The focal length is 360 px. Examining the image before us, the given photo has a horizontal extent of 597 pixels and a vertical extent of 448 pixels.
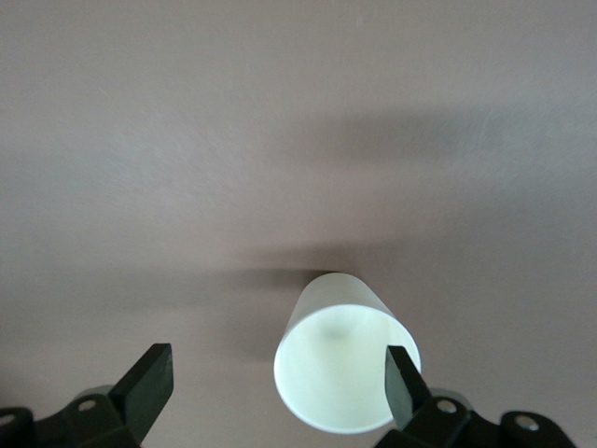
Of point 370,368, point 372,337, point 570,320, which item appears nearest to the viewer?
point 370,368

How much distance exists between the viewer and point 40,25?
0.229 meters

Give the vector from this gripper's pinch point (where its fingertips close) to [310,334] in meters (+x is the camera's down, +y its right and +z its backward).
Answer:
(0.016, 0.017, -0.103)

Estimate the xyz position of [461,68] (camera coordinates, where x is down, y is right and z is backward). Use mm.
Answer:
(-104, 104, -233)

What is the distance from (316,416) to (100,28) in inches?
10.65

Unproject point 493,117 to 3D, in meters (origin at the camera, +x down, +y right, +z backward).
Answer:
(-0.074, 0.128, -0.239)

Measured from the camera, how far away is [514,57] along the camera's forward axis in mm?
232

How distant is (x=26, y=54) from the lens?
232 mm

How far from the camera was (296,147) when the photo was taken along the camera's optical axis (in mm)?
244

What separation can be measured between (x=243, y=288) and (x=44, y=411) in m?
0.196

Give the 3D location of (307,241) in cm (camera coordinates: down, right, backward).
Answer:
(0.9, 0.4, -25.8)

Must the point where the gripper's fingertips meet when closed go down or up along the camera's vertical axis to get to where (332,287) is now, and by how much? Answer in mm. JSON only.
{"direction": "up", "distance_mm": 26}

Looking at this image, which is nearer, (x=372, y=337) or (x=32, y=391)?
(x=372, y=337)

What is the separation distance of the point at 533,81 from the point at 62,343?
0.385m

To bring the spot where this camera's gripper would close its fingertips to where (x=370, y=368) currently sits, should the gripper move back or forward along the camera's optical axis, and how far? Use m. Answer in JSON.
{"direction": "forward", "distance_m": 0.058}

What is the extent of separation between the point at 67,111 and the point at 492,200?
0.972ft

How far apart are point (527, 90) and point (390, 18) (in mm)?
102

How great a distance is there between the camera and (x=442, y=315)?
27.0 cm

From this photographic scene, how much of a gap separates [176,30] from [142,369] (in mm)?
204

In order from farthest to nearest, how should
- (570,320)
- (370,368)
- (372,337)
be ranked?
(570,320), (372,337), (370,368)

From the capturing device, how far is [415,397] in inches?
4.49

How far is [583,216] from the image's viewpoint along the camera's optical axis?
0.253m

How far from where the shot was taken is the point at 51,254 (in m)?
0.261

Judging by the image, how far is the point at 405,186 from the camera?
0.249 meters

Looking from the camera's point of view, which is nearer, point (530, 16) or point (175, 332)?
point (530, 16)

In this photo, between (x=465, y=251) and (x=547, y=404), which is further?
(x=547, y=404)

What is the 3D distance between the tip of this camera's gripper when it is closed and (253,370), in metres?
0.129
